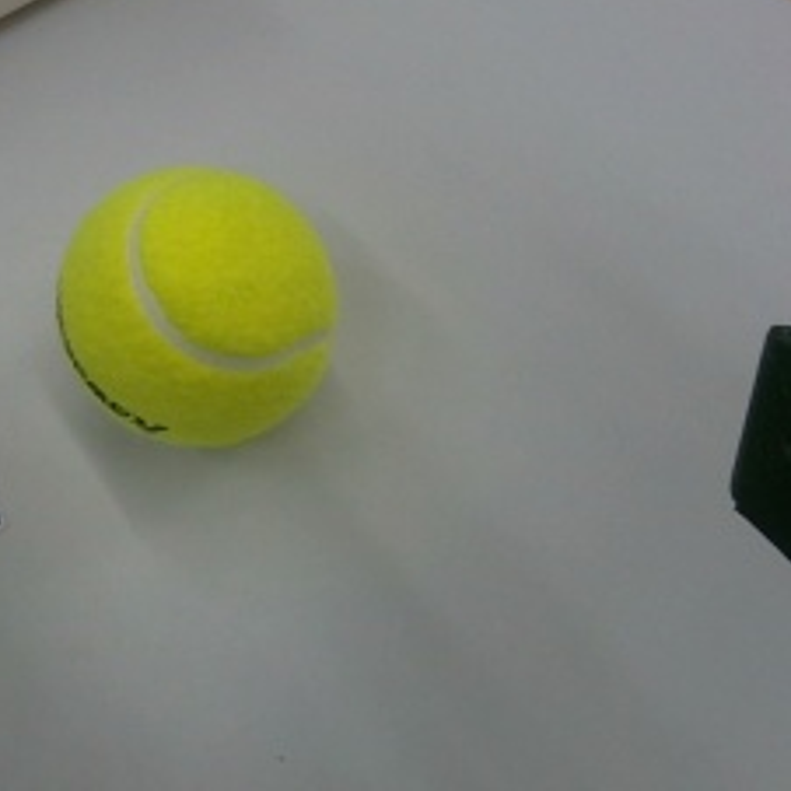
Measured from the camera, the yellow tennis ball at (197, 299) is 15.7 cm away.
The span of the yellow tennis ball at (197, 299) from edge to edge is 6.1 cm.
